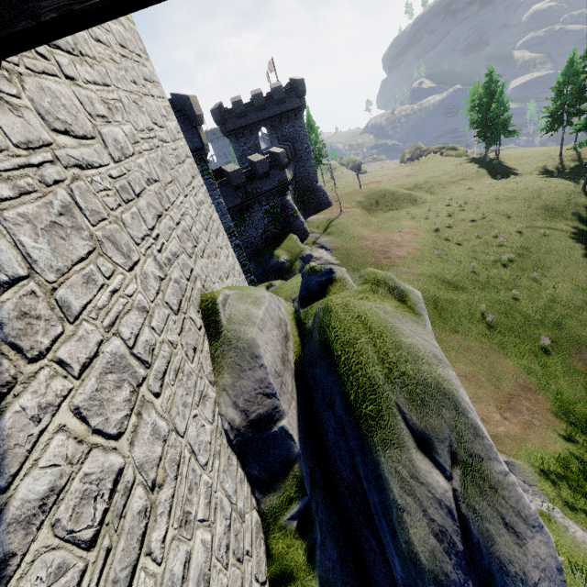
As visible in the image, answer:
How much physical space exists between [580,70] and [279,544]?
60.5 m

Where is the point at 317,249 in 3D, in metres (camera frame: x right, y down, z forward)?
(2.66, -4.77, 32.12)

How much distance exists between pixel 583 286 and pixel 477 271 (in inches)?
301

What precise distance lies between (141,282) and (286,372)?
10.9 ft

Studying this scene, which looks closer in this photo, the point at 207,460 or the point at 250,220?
the point at 207,460

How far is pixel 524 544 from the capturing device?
4.71m

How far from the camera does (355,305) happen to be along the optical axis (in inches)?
233

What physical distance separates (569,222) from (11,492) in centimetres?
4103

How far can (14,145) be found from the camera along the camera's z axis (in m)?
2.22

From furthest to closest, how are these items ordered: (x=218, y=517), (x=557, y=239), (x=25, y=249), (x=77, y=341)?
(x=557, y=239)
(x=218, y=517)
(x=77, y=341)
(x=25, y=249)

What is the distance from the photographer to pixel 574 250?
25.8 metres

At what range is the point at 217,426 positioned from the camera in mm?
4145

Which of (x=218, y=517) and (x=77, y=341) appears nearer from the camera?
(x=77, y=341)

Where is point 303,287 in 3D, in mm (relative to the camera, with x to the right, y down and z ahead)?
(261, -162, 7969)

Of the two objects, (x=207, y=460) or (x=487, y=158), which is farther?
(x=487, y=158)

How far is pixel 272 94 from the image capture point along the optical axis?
35062mm

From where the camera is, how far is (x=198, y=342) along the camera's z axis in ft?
14.6

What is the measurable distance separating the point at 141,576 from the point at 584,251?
3574cm

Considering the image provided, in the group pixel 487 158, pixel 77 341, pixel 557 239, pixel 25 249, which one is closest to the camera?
pixel 25 249

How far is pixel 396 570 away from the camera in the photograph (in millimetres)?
3971

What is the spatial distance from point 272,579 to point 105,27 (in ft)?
29.1

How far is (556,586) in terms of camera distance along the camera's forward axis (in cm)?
467

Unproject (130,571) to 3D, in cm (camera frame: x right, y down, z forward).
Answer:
(-112, 192, 202)
